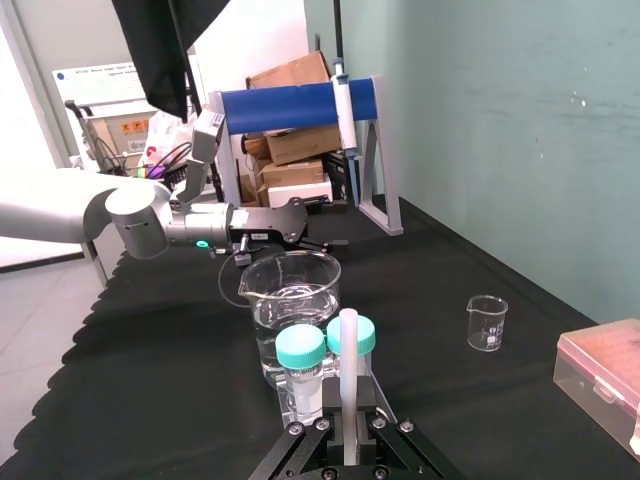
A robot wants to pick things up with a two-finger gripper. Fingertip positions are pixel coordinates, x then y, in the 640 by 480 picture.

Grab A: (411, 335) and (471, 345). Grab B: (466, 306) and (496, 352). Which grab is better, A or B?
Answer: B

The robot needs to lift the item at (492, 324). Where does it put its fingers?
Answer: [[456, 322], [515, 332]]

